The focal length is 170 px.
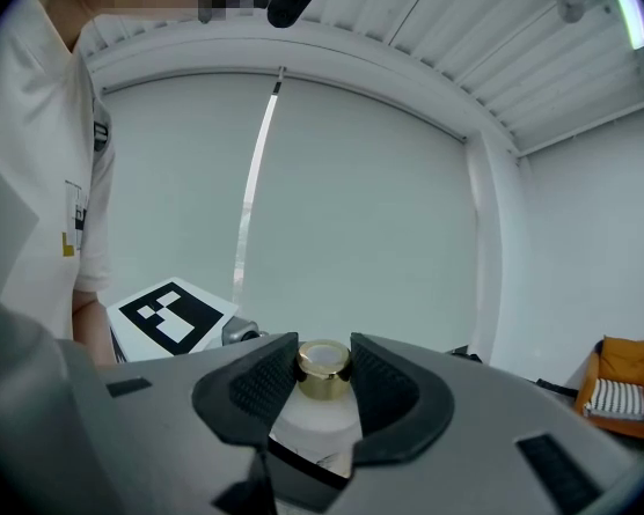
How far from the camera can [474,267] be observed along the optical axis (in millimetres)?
1176

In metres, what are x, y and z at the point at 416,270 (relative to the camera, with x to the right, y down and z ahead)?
(0.595, 0.085, 1.026)

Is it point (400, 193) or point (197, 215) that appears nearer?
point (197, 215)

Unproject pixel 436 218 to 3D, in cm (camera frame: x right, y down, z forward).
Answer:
(80.9, -27.3, 109.1)

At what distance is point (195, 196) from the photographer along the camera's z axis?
2.491ft

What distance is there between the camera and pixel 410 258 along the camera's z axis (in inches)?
40.14

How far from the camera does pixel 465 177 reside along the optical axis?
1.216m

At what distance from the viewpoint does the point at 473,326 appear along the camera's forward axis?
1158mm

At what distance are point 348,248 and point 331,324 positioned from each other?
0.414 metres

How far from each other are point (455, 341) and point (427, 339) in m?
0.342

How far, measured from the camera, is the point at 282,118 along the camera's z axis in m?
0.876

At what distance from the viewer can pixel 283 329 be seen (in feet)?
2.740

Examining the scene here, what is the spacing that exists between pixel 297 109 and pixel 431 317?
1636 mm

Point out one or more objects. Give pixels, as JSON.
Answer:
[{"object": "small gold cap", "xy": [323, 361]}]

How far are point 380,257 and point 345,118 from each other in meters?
0.949

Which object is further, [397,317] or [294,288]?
[397,317]

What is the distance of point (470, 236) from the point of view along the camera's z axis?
3.871 feet
